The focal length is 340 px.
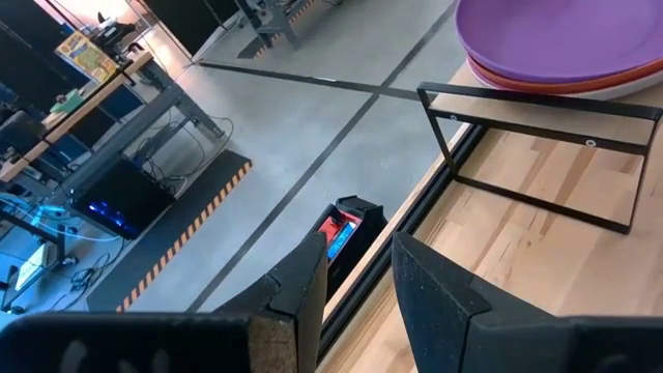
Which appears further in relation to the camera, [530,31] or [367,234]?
[367,234]

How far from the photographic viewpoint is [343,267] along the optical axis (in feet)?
3.777

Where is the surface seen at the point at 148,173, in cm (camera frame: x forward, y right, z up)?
(268.3, -148.8, 12.8)

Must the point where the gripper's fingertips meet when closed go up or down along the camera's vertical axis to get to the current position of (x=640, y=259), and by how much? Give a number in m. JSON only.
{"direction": "down", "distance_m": 0.051}

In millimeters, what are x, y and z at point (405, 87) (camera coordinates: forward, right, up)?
(2193, 471, 668)

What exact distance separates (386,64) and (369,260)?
7.477 ft

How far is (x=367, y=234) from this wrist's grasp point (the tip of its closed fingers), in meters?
1.080

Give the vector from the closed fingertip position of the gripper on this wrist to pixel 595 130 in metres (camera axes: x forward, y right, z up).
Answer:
(0.165, 0.206, 0.068)

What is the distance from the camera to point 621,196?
0.373 metres

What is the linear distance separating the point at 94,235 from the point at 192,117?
4.483 ft

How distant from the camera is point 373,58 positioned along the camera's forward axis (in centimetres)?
262.5

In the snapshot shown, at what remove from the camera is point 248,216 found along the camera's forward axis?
7.127ft

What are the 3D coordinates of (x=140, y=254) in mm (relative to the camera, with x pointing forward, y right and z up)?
(2510, -1456, -489)

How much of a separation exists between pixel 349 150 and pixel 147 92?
285.2cm

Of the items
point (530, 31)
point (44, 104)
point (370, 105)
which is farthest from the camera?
point (44, 104)

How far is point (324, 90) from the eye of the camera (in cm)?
269.0

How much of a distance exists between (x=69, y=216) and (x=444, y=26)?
370.1 cm

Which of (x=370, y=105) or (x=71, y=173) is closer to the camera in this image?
(x=370, y=105)

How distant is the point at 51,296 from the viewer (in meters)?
2.737

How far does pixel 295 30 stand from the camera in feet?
12.396

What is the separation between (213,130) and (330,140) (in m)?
1.393

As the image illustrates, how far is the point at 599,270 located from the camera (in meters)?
0.340

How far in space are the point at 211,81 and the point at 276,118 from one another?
1866 millimetres

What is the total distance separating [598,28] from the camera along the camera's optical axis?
299 millimetres

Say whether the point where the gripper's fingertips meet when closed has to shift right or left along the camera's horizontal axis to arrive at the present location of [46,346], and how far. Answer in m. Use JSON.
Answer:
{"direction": "left", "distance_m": 0.040}

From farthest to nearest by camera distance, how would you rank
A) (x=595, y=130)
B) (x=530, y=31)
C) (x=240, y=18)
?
(x=240, y=18) → (x=530, y=31) → (x=595, y=130)

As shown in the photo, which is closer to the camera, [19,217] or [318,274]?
[318,274]
